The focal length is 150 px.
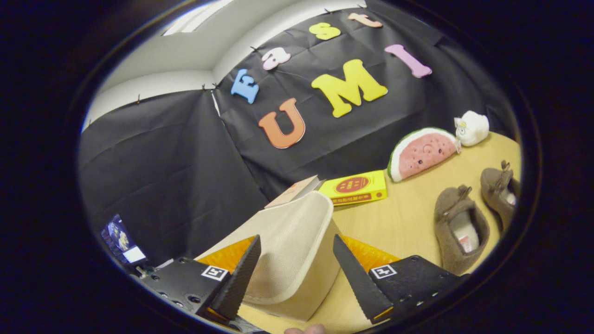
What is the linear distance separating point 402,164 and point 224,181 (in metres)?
1.043

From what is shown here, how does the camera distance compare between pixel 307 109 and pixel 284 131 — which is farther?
pixel 284 131

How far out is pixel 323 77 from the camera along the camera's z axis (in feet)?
2.328

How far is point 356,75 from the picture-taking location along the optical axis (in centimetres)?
62.5

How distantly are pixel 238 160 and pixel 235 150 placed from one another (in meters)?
0.097

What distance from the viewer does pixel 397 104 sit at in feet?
1.926

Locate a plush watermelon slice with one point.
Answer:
(421, 152)

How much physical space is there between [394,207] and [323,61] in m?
0.936

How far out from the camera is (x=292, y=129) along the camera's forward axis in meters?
0.916

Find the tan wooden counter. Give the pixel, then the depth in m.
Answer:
[399, 222], 0.265 m

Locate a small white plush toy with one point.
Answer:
(472, 127)

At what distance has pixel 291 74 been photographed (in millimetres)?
776

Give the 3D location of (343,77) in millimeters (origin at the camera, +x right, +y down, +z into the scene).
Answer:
(238, -595, 661)

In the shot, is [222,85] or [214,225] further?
[222,85]

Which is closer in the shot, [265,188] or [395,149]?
[395,149]

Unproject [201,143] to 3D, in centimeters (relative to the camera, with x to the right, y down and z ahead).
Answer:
(-74.0, -22.3, 91.2)

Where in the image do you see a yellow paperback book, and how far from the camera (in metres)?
[356,187], 0.488 metres

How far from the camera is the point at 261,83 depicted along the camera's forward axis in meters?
0.891

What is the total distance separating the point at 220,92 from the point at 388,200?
5.004ft

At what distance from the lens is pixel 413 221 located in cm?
23.8

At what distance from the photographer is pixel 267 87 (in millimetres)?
888

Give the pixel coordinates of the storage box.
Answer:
(297, 250)
